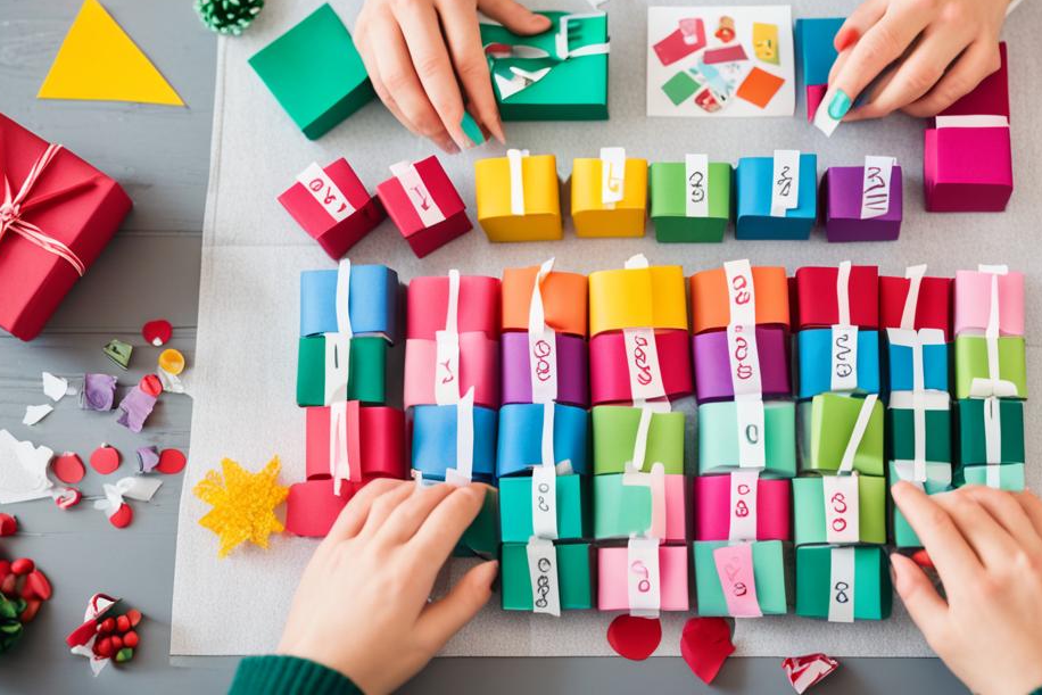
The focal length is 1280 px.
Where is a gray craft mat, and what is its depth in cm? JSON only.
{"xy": [1034, 241], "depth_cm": 103.1}
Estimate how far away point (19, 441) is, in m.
0.98
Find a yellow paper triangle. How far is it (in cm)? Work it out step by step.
Location: (104, 64)
Opposite edges: (61, 46), (184, 101)
Apparent size = sqrt((184 - 61)^2 + (101 - 46)^2) = 135 px
Real size: about 11.2 cm
Distance from the camera = focal length * real size / apparent size = 1280 * 11.2 / 135 = 106.2 cm
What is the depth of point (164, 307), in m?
1.01
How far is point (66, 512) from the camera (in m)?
0.97
